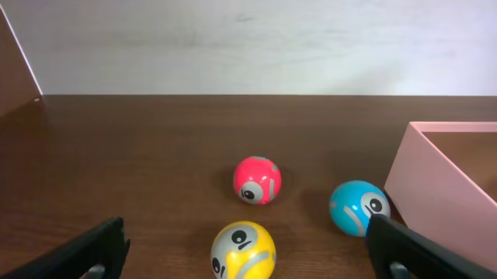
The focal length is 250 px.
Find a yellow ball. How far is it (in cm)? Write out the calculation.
Location: (244, 249)
Edge pixels: (211, 249), (275, 249)
Span in the image = 275 − 211 = 64 px
Actual span ≈ 5.4 cm
Distance = focal length × actual span / span in the image = 250 × 5.4 / 64 = 21.1 cm
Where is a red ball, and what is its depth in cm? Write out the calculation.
Location: (258, 175)
Edge pixels: (257, 156), (257, 204)
Span in the image = 204 − 156 = 48 px
Actual span ≈ 5.6 cm
Distance = focal length × actual span / span in the image = 250 × 5.6 / 48 = 29.2 cm
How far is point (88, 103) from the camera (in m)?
0.59
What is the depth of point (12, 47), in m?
0.57
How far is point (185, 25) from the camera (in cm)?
54.3
